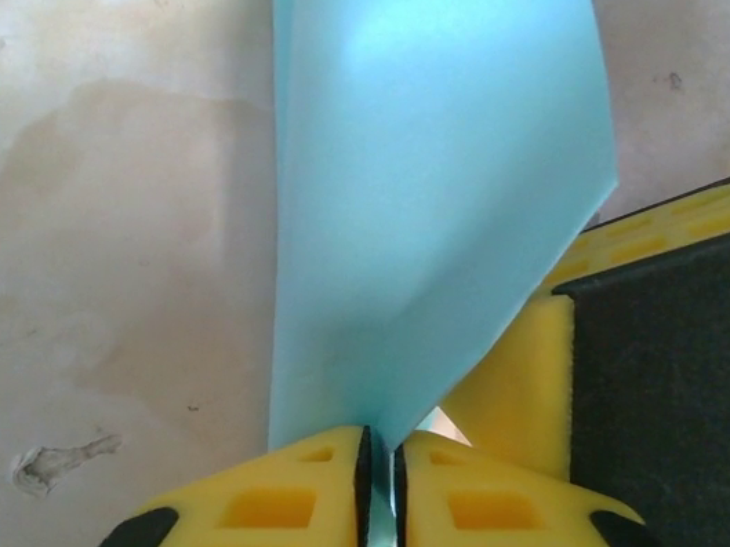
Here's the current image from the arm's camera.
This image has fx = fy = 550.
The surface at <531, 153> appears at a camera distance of 3 inches.
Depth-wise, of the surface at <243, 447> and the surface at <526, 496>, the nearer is the surface at <526, 496>.
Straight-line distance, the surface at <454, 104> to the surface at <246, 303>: 2 inches.
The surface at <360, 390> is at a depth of 3 inches.
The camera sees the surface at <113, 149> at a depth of 3 inches.
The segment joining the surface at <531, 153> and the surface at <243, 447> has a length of 3 inches.
